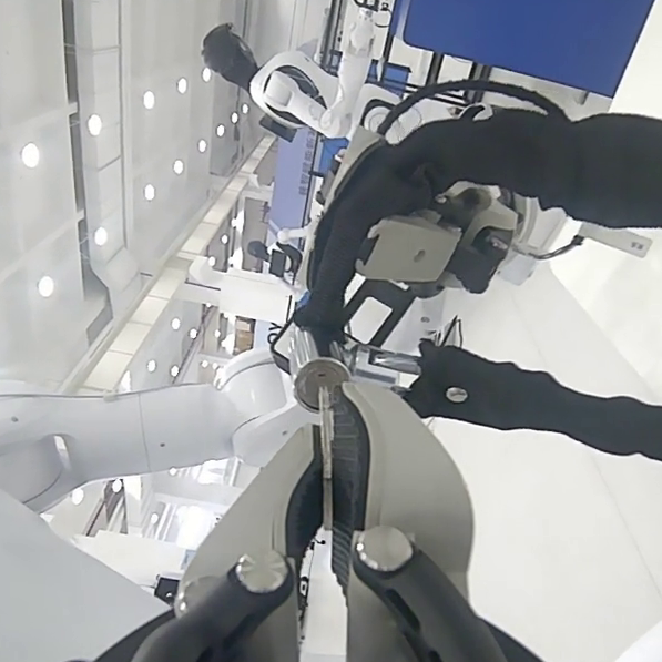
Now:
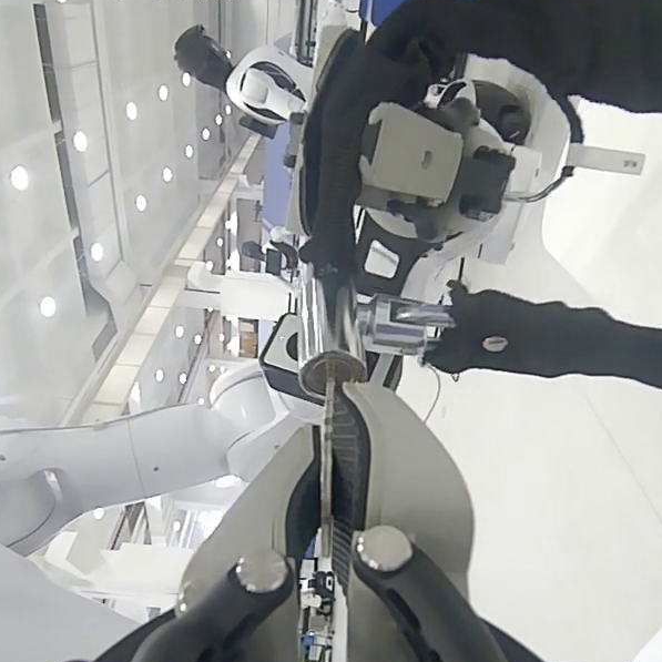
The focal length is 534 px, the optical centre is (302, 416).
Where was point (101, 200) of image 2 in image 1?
[110, 185]
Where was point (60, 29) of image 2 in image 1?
[85, 12]
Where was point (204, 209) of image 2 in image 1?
[212, 204]
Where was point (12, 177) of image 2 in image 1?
[23, 154]
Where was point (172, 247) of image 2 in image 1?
[176, 239]
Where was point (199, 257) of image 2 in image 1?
[202, 252]
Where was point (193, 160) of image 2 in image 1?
[206, 154]
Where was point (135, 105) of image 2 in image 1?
[153, 95]
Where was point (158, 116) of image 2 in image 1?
[174, 108]
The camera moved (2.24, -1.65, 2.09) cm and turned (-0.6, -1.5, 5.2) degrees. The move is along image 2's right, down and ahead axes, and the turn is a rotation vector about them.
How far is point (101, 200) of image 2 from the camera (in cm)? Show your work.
In image 1: (110, 185)
Lens distortion: small
Without the rotation = (110, 185) rotated by (0.6, 1.5, -5.2) degrees = (105, 198)
Disparity in x = 105 − 101 = 4 px, too small to triangulate
Depth ≈ 551.4 cm
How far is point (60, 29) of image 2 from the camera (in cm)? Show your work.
In image 1: (85, 12)
Lens distortion: too large to triangulate
Depth ≈ 454.2 cm
